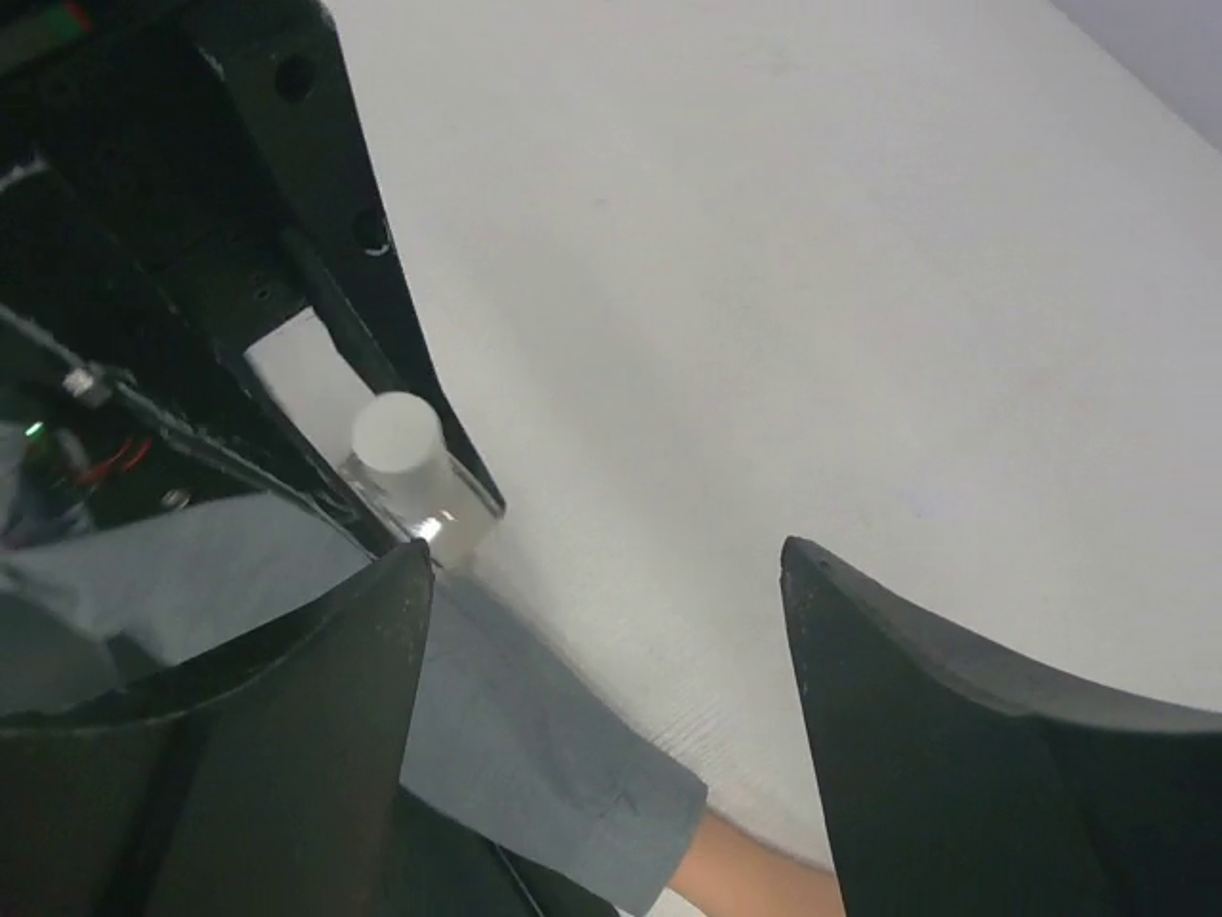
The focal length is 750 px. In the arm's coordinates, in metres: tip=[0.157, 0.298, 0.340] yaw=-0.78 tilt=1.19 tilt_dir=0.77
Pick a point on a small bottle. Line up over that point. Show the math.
Small bottle: pixel (401, 469)
Where the gripper would land: (590, 656)
Offset right in the picture ≈ -0.037 m
Offset up in the picture ≈ 0.012 m
Picture right, in the arm's axes = (cos(yaw), sin(yaw)) = (cos(-0.78), sin(-0.78)) = (0.711, -0.703)
Picture up, in the arm's axes = (-sin(yaw), cos(yaw)) = (0.703, 0.711)
Move = offset right × picture right + offset up × picture up = -0.037 × (0.711, -0.703) + 0.012 × (0.703, 0.711) = (-0.018, 0.035) m
Target = tip + move = (0.157, 0.298) + (-0.018, 0.035) = (0.139, 0.333) m
Distance to move = √((-0.018)² + 0.035²) = 0.039 m
Already lined up (within 0.02 m)? 0.039 ≥ 0.02, so no
